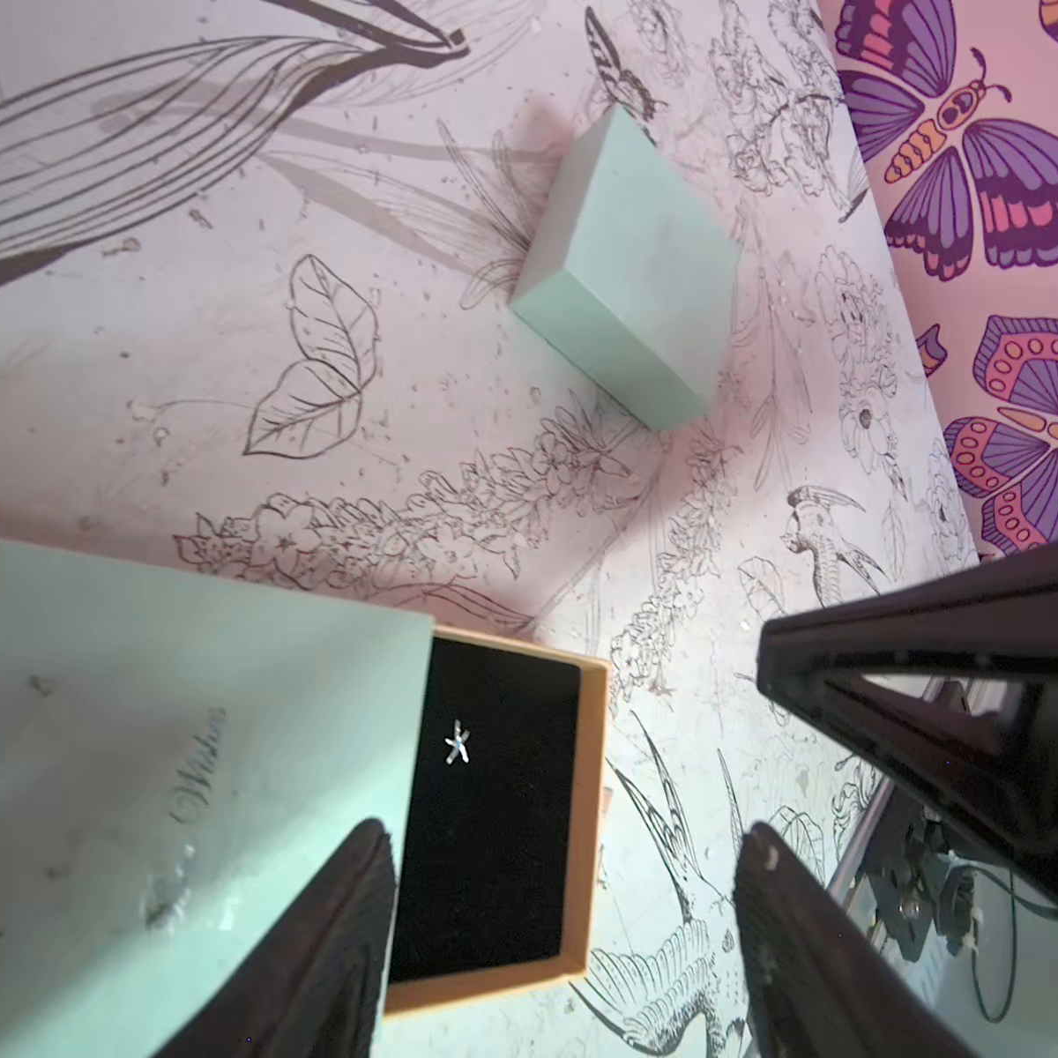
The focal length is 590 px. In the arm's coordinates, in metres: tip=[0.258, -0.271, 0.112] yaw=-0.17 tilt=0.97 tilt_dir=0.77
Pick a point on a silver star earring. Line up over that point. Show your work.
Silver star earring: pixel (454, 742)
Spot straight below the gripper: (386, 798)
Error right in the image ≈ 0.026 m
Error up in the image ≈ 0.009 m
Image right, in the arm's axes = (cos(yaw), sin(yaw)) = (cos(-0.17), sin(-0.17)) = (0.986, -0.169)
Image up, in the arm's axes = (-sin(yaw), cos(yaw)) = (0.169, 0.986)
Move = error right · image right + error up · image up = 0.026 · (0.986, -0.169) + 0.009 · (0.169, 0.986) = (0.027, 0.004) m
New position = tip + move = (0.258, -0.271) + (0.027, 0.004) = (0.285, -0.267) m
Distance to move = √(0.027² + 0.004²) = 0.027 m
Lined up before moving (within 0.02 m)? 0.027 ≥ 0.02, so no
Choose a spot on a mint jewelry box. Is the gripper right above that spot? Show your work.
Mint jewelry box: pixel (119, 778)
Spot straight below the gripper: (386, 798)
Error right in the image ≈ -0.055 m
Error up in the image ≈ 0.009 m
Image right, in the arm's axes = (cos(yaw), sin(yaw)) = (cos(-0.17), sin(-0.17)) = (0.986, -0.169)
Image up, in the arm's axes = (-sin(yaw), cos(yaw)) = (0.169, 0.986)
Move = error right · image right + error up · image up = -0.055 · (0.986, -0.169) + 0.009 · (0.169, 0.986) = (-0.053, 0.018) m
New position = tip + move = (0.258, -0.271) + (-0.053, 0.018) = (0.205, -0.253) m
Distance to move = √((-0.053)² + 0.018²) = 0.056 m
Lined up (within 0.02 m)? 0.056 ≥ 0.02, so no
